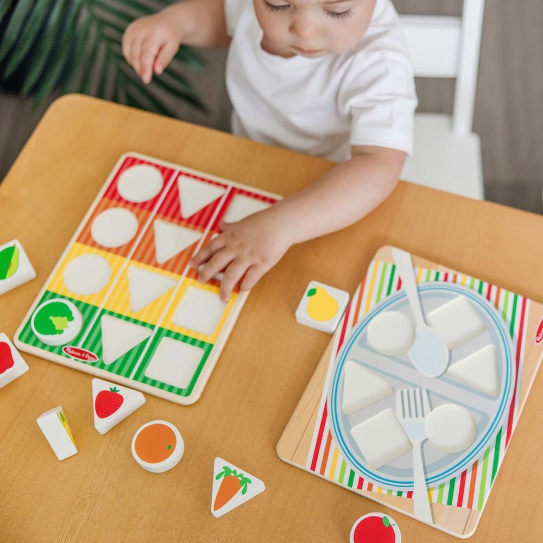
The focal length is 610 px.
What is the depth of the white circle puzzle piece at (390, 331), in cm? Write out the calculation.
Opposite edges: (366, 333), (414, 333)
True span ≈ 5.2 cm
Span in the image = 414 − 366 = 48 px
Depth = focal length × true span / span in the image = 610 × 5.2 / 48 = 66.1 cm
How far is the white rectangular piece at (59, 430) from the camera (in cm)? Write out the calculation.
Opposite edges: (47, 411), (68, 458)
True span ≈ 5.1 cm
Span in the image = √((68 − 47)² + (458 − 411)²) = 51 px
Depth = focal length × true span / span in the image = 610 × 5.1 / 51 = 61.0 cm
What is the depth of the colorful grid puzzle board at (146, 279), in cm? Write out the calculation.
Opposite edges: (181, 167), (109, 380)
True span ≈ 25.6 cm
Span in the image = √((181 − 109)² + (380 − 167)²) = 225 px
Depth = focal length × true span / span in the image = 610 × 25.6 / 225 = 69.4 cm
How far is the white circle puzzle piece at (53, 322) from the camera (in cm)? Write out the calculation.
Opposite edges: (30, 321), (83, 321)
True span ≈ 5.8 cm
Span in the image = 83 − 30 = 53 px
Depth = focal length × true span / span in the image = 610 × 5.8 / 53 = 66.8 cm
